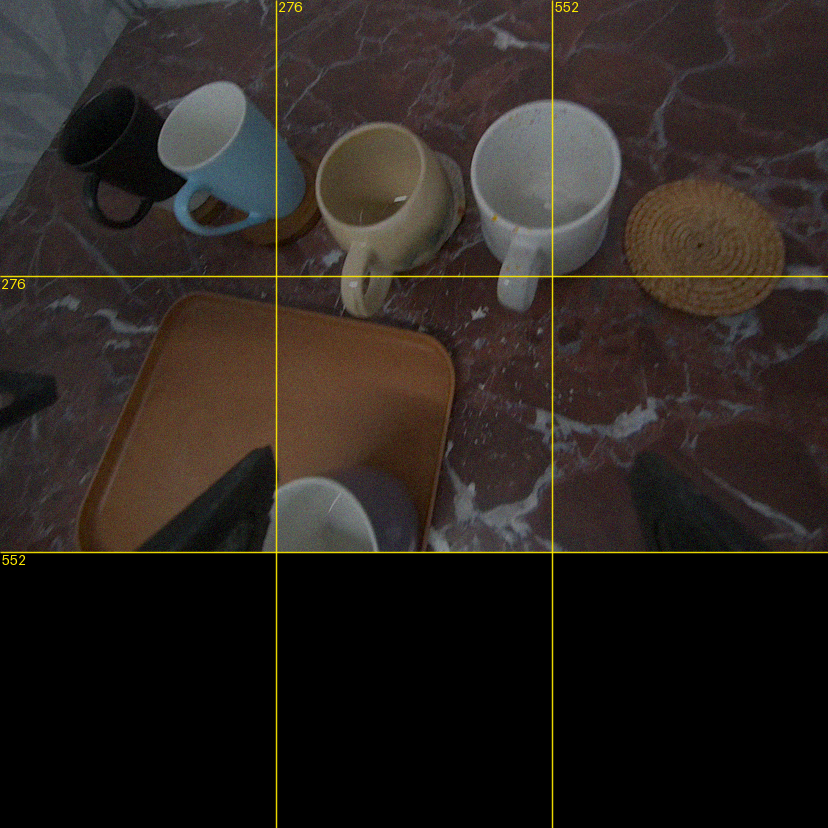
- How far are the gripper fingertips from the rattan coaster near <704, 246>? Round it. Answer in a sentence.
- The gap between the jaw tips and the rattan coaster near <704, 246> is about 28 cm.
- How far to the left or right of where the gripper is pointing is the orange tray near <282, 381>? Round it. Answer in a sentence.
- In the left-right direction, the orange tray near <282, 381> is displaced from the claw by 14 cm to the left.
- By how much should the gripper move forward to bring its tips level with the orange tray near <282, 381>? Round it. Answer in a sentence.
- Depth-wise, along the approach, the orange tray near <282, 381> lies in front of the fingers by 18 cm.
